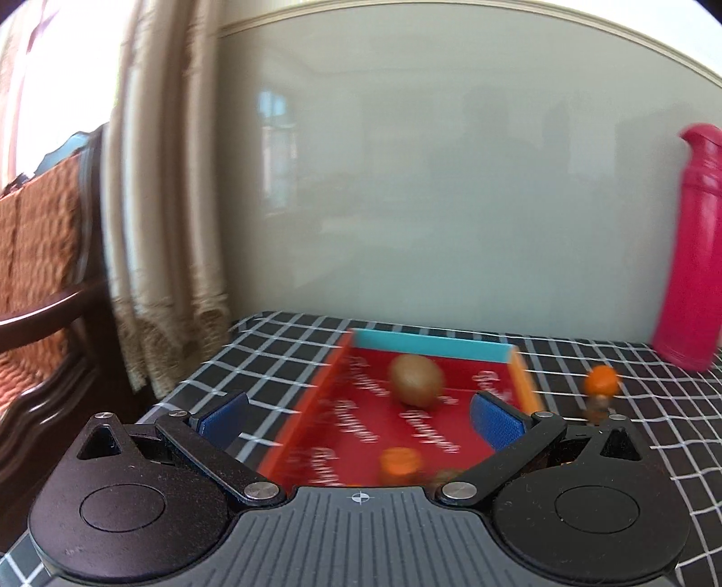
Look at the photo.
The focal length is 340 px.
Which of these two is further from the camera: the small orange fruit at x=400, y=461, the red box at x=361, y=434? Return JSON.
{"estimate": "red box"}

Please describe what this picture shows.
The picture shows a gripper facing a table with a black-and-white grid covering, on which there are a shallow red box, several round brown and orange items and a tall pink container, with a woven chair and a curtain to the left.

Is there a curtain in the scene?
Yes, a curtain hangs on the left side of the scene.

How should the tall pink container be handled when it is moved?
It should be gripped firmly around its body and kept upright so that it does not tip over.

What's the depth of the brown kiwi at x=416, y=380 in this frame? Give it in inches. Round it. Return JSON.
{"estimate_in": 11}

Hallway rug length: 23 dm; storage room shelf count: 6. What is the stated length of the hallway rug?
The stated length of the hallway rug is 23 dm.

